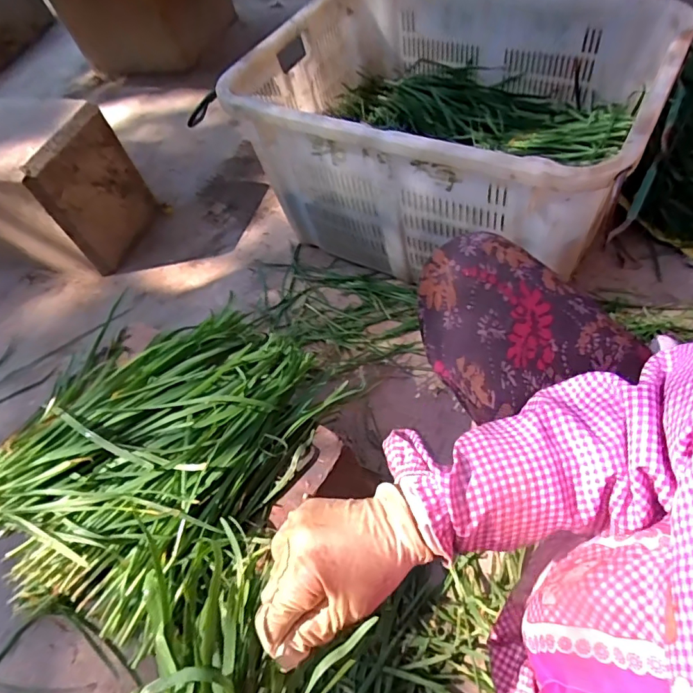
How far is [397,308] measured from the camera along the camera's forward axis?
2.948 feet

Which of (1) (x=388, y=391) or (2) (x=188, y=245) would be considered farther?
(2) (x=188, y=245)

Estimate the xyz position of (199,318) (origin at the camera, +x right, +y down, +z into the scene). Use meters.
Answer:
(-0.300, -0.056, 0.983)

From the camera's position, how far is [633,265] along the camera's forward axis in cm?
84.4

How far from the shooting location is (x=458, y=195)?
2.211 feet

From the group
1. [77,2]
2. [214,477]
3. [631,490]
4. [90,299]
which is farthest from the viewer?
[77,2]

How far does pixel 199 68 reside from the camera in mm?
1518

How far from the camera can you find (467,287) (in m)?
0.409

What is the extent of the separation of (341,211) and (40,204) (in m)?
0.580

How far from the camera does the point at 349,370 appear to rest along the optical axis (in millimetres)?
847

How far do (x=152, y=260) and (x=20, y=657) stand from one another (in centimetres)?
78.8

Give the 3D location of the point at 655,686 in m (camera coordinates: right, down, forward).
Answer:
(0.181, 0.199, 0.253)

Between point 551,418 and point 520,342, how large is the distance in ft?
0.269

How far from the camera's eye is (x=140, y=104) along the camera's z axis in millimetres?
1365

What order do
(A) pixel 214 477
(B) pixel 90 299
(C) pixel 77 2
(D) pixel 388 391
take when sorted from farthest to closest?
(C) pixel 77 2, (B) pixel 90 299, (D) pixel 388 391, (A) pixel 214 477

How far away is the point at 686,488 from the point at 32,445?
634 mm

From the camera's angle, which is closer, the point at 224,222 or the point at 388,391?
the point at 388,391

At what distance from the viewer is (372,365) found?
84.4 cm

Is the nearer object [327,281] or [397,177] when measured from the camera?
[397,177]

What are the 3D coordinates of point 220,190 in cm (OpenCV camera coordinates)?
(-30.3, -37.9, 117.5)

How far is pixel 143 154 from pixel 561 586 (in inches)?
54.49

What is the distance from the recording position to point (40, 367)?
0.978 m

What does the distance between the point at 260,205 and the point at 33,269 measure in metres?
0.522
